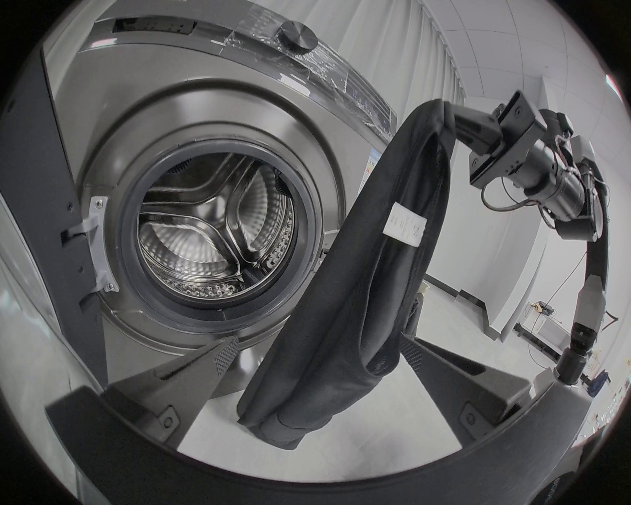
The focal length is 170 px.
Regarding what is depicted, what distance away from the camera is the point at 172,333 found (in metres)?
0.227

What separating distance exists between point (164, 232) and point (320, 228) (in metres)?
0.443

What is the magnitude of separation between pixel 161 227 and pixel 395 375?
1.039 metres

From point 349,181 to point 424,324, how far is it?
1267 millimetres

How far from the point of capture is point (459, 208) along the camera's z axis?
1.778 m

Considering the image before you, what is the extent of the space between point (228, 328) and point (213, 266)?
0.281m

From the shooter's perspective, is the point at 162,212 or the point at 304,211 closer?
the point at 304,211

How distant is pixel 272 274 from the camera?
39.5cm

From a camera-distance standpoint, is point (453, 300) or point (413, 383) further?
point (453, 300)

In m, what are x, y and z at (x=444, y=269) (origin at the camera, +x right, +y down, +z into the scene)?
(1.765, 0.244, 1.977)

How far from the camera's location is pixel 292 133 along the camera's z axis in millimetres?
222

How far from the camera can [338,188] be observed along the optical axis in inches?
12.51

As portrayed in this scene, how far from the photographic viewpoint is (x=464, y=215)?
173.4 centimetres

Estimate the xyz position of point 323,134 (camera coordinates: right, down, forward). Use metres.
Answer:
(0.014, -0.192, 0.245)

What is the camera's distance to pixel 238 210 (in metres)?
0.500

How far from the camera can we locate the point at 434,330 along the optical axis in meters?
1.028

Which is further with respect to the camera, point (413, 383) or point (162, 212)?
point (413, 383)
